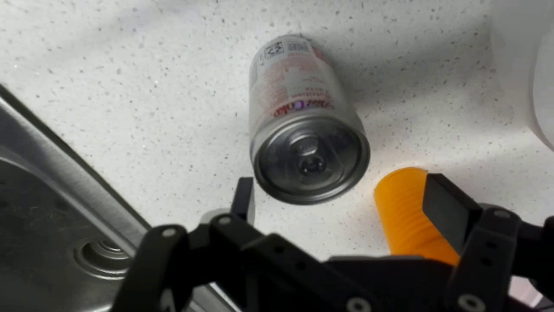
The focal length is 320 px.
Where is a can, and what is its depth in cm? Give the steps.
Pixel: (299, 86)
Edges: (249, 134), (351, 105)
Size in pixels = √((351 - 249)² + (134 - 105)²) = 106 px
Physical size ≈ 5.0 cm
Depth = focal length × physical size / size in pixels = 320 × 5.0 / 106 = 15.1 cm
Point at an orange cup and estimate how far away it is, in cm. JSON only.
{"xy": [402, 212], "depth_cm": 25.7}
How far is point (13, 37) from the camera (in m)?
0.200
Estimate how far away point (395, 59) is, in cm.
22.9
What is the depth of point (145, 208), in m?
0.297
